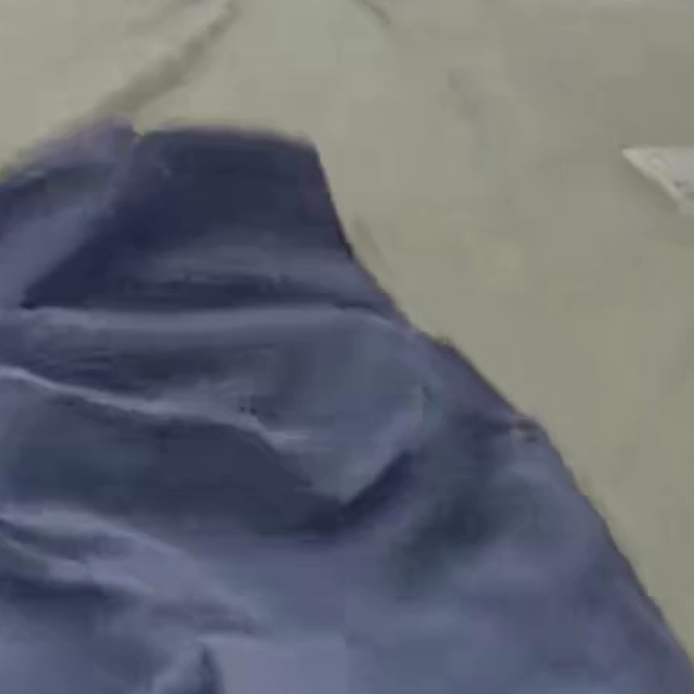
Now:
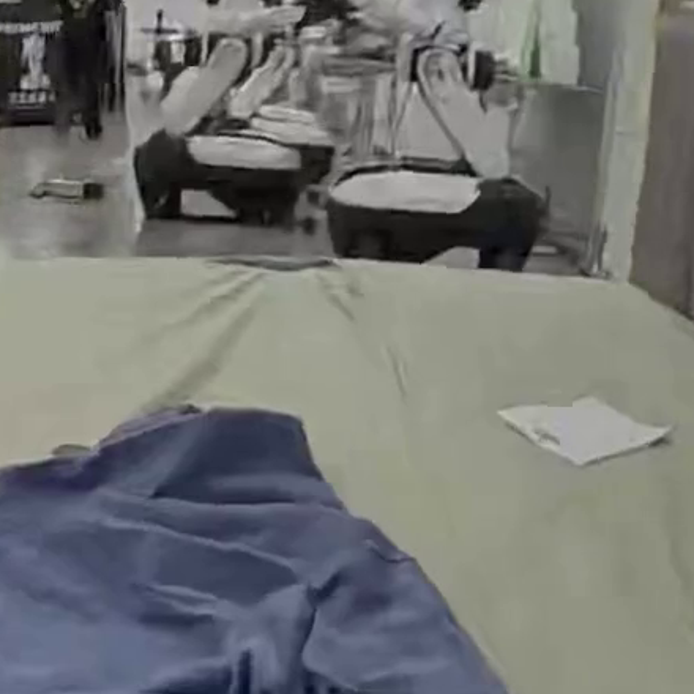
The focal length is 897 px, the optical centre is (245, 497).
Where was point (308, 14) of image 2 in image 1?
out of view
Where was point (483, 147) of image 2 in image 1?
out of view
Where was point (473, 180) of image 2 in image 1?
out of view
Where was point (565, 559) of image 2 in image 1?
out of view
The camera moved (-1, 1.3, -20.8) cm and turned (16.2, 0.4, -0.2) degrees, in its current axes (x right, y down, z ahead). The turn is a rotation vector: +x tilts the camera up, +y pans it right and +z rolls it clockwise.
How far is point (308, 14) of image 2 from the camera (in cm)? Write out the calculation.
Match in image 1: out of view, so can't triangulate
Estimated depth ≈ 309.3 cm
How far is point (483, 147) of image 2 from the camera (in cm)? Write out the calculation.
Match in image 1: out of view, so can't triangulate
Estimated depth ≈ 281.3 cm
